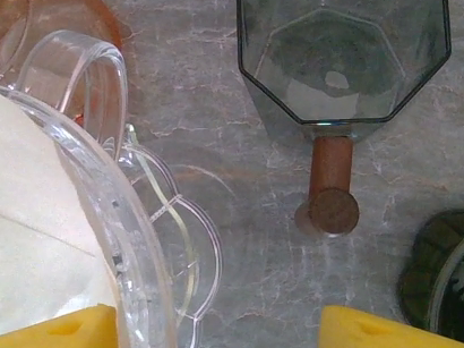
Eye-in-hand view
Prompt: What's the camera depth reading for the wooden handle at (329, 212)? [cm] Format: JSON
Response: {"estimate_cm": 16.9}

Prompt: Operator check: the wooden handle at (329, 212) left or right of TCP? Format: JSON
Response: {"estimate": "right"}

